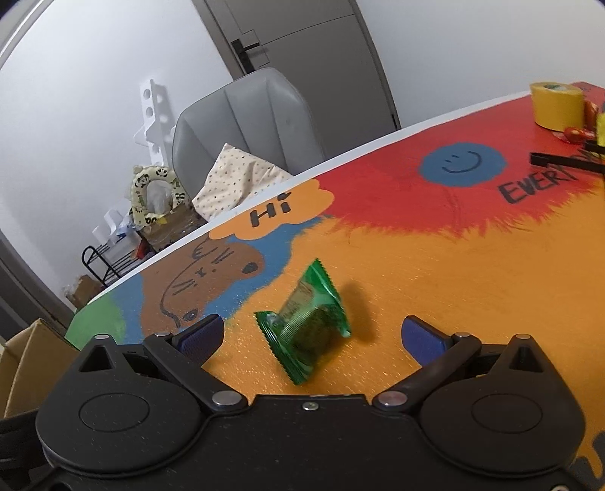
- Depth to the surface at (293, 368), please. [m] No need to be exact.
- Roughly 0.13 meters
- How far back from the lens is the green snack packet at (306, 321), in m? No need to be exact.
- Roughly 0.14 meters
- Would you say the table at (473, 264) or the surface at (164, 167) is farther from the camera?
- The surface at (164, 167)
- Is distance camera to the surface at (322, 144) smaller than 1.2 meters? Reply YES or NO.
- YES
